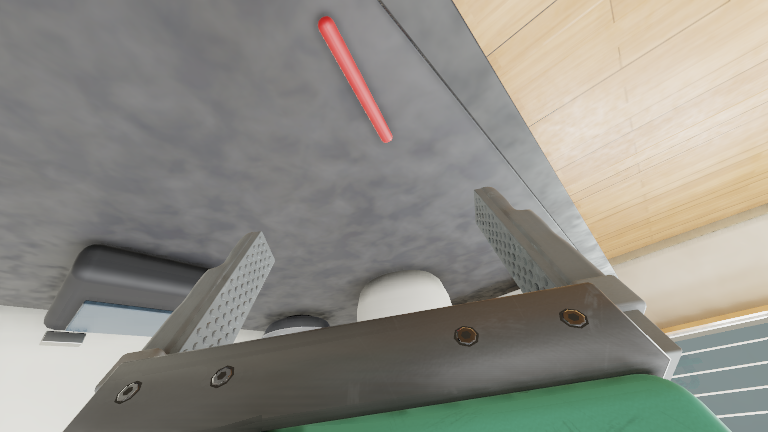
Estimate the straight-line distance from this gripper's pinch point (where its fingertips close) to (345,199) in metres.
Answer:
0.247

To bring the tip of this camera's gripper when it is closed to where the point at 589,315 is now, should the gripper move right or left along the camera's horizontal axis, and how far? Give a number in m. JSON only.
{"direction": "right", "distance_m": 0.047}

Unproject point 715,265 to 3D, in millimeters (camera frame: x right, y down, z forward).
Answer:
(3209, 479, 2781)

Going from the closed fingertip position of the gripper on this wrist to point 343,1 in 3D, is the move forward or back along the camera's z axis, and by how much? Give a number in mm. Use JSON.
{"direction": "forward", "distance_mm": 57}

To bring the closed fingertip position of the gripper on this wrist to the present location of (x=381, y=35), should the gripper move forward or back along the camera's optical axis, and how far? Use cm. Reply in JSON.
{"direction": "forward", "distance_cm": 7.9}

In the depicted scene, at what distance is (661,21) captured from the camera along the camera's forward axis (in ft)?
3.834

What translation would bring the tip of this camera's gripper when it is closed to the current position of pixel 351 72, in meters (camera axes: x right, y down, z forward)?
(-0.020, -0.126, 0.088)

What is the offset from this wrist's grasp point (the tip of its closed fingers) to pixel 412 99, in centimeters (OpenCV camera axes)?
(3.6, -12.0, 13.0)

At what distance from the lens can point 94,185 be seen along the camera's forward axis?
1.038 feet

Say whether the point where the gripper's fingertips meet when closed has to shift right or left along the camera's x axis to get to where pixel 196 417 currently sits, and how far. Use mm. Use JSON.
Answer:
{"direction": "left", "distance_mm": 27}

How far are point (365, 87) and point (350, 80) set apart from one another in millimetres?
15

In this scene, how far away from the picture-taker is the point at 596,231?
2.682 metres

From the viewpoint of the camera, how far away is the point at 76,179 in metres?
0.307

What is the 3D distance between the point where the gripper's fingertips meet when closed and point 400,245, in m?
0.371

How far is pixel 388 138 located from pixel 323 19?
0.122 m

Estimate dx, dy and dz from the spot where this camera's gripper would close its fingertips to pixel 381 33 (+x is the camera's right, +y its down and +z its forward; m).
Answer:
(0.006, -0.152, 0.078)

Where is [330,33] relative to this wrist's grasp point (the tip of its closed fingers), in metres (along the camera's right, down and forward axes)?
(-0.032, -0.142, 0.063)

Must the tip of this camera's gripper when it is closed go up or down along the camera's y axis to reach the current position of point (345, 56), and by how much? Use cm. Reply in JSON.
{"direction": "up", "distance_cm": 13.3}

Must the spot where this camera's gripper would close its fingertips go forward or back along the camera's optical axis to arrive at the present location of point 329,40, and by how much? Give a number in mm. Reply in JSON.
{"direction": "forward", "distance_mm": 67}
